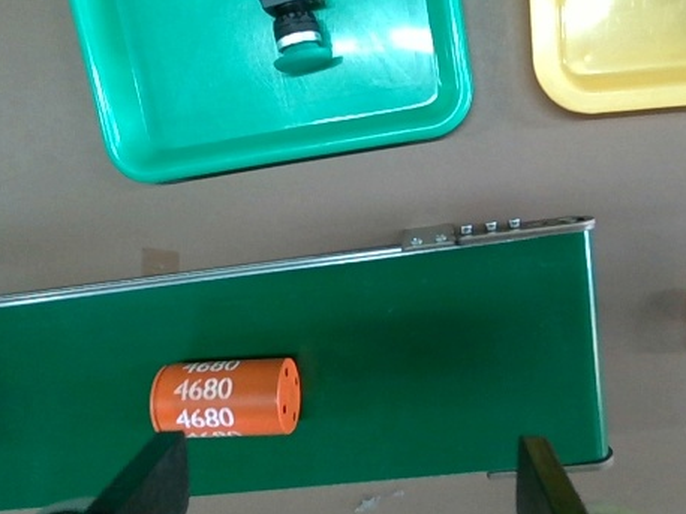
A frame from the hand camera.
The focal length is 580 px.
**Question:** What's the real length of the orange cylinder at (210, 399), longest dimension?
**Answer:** 9.2cm

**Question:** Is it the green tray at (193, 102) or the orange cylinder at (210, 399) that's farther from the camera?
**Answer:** the green tray

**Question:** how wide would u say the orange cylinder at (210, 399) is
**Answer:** 4.4cm

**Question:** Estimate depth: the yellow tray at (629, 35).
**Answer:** 37.6cm

